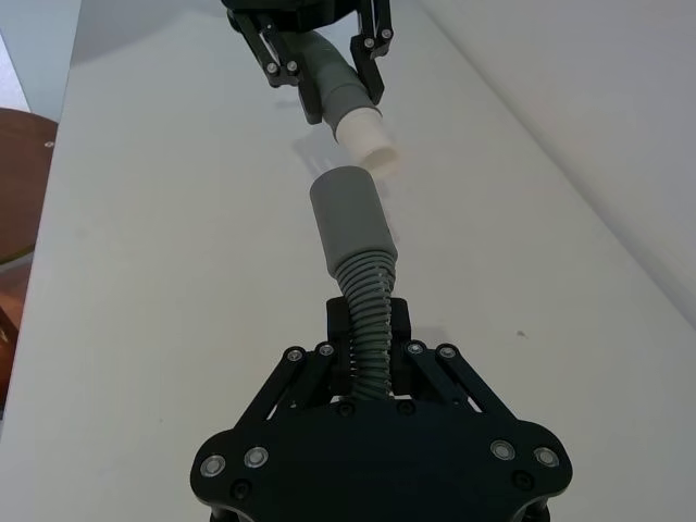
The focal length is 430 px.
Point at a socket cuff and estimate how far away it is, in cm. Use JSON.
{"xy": [346, 221], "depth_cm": 17.0}
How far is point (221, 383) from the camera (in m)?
0.261
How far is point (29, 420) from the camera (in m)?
0.231
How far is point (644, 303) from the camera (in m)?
0.382
